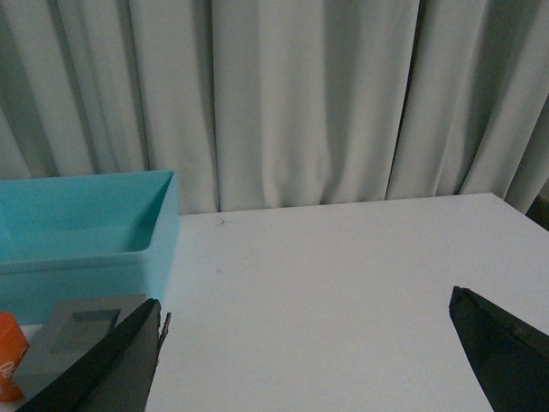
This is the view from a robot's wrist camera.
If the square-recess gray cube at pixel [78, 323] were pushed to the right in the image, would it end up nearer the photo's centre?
yes
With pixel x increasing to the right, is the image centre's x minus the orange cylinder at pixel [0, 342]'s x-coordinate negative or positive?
positive
